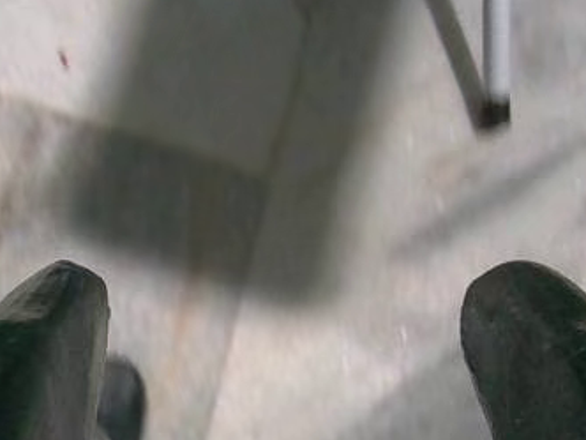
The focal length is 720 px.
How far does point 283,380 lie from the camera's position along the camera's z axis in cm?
66.5

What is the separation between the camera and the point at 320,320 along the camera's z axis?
68.1cm

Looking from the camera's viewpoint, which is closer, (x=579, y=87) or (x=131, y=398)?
(x=131, y=398)

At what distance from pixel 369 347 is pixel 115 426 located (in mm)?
248

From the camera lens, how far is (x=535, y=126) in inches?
29.52

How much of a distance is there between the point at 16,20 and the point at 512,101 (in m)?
0.498

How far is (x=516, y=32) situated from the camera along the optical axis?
2.487ft

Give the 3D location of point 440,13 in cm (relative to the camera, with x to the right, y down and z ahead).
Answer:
(14.7, -20.9, 74.8)

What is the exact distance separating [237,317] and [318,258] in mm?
96

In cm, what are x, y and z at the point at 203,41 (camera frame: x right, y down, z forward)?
(-8.8, -17.5, 70.4)

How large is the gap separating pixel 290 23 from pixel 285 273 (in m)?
0.248

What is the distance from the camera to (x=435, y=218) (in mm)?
718

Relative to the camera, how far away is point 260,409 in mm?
657

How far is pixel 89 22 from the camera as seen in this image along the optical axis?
2.263 feet

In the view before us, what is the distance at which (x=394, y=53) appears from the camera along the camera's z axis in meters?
0.733

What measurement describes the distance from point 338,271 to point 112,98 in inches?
10.78

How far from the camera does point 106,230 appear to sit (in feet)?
2.160

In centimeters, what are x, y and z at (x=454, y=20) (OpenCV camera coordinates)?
(16.2, -20.2, 75.0)

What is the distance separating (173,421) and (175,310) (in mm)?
102
